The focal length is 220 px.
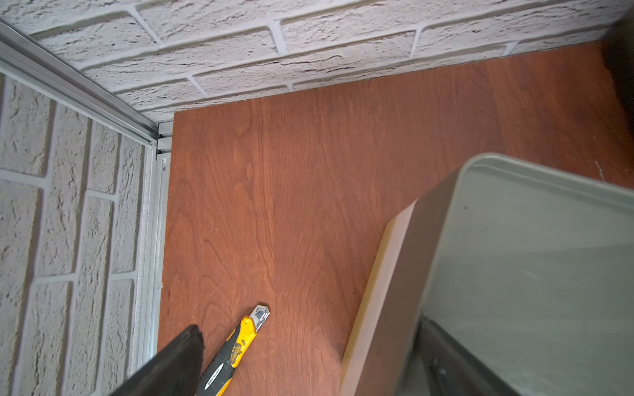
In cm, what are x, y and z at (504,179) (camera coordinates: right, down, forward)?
(9.5, -1.2, 11.0)

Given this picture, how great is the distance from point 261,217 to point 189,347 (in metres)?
0.270

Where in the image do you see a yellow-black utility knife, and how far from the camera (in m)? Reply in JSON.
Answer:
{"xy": [236, 346], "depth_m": 0.302}

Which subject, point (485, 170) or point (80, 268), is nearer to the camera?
point (485, 170)

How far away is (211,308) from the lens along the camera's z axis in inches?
13.30

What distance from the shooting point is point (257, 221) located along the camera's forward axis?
0.350m

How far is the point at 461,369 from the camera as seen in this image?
6.7cm

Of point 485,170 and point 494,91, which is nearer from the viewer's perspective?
point 485,170

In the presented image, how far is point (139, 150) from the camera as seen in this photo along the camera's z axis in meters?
0.431

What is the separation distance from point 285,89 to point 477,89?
0.959 feet

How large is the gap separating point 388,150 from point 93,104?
448 millimetres

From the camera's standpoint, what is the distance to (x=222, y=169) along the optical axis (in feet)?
1.240

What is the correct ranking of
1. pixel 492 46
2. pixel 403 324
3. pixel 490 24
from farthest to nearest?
pixel 492 46, pixel 490 24, pixel 403 324

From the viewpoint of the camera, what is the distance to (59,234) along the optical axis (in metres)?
0.300

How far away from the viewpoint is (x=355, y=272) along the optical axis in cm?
30.8

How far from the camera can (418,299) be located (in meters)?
0.094

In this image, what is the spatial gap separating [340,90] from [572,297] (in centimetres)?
34.5

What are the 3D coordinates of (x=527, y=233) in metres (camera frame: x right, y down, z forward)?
(0.105, 0.013, 0.108)
